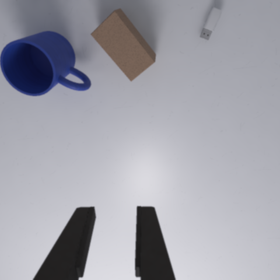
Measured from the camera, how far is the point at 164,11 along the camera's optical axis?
12.61 inches

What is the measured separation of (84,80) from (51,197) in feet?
0.91

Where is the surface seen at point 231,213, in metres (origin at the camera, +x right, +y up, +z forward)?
(0.181, -0.146, 0.490)

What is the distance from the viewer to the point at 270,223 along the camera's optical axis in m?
0.49

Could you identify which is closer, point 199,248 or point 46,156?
point 46,156

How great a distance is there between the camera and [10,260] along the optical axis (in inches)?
24.79

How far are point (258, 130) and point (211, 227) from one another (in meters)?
0.23

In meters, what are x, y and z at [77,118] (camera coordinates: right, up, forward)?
(-0.102, 0.036, 0.409)

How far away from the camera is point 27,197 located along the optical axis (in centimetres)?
51.1

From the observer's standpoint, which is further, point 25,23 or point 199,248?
point 199,248

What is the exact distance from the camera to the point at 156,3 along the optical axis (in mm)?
316

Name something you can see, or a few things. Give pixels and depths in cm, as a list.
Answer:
- box [124,44]: 30.0 cm
- mug [36,66]: 36.7 cm

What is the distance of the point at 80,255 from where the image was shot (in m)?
0.08

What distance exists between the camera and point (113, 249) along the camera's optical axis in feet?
1.89

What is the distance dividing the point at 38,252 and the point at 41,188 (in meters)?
0.21

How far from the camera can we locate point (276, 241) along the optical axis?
520mm

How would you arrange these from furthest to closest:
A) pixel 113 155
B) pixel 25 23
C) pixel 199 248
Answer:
pixel 199 248
pixel 113 155
pixel 25 23

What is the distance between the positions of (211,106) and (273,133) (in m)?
0.11
